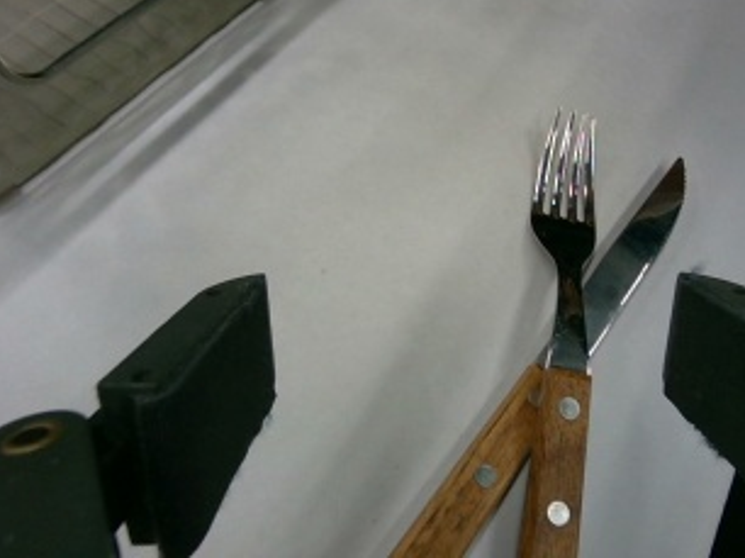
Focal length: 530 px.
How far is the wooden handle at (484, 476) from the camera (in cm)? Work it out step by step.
Physical size ≈ 1.5 cm
Edges: (460, 458), (505, 491)
Size in the image = √((505 − 460)² + (491 − 458)²) = 56 px
Depth = focal length × physical size / size in the image = 530 × 1.5 / 56 = 14.2 cm
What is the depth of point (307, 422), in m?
0.15
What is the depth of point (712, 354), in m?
0.09
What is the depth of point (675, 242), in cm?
19.6
